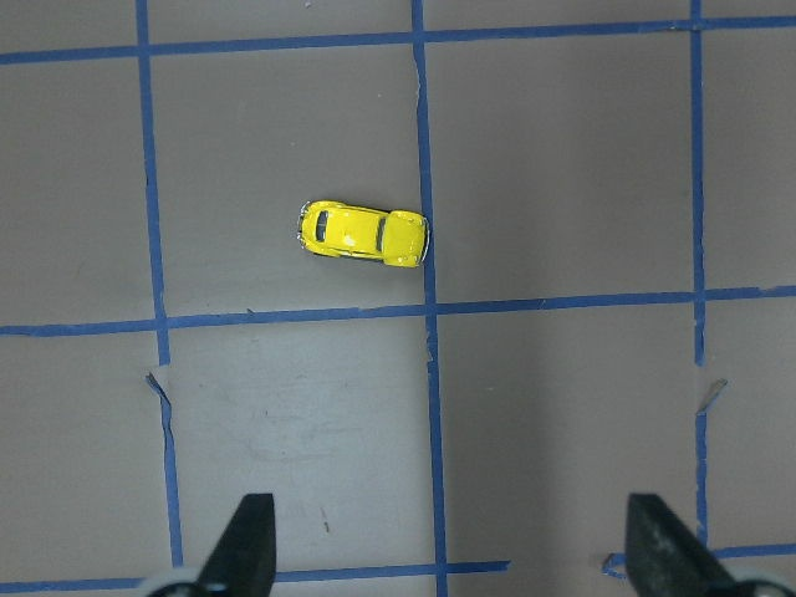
<question>Forward distance along the tool axis, fingertips to the car located at (336,229) in cm? Just the number.</question>
<answer>32.6</answer>
<question>gripper has to go left to reach the car located at (336,229)? Return a boolean.</question>
<answer>true</answer>
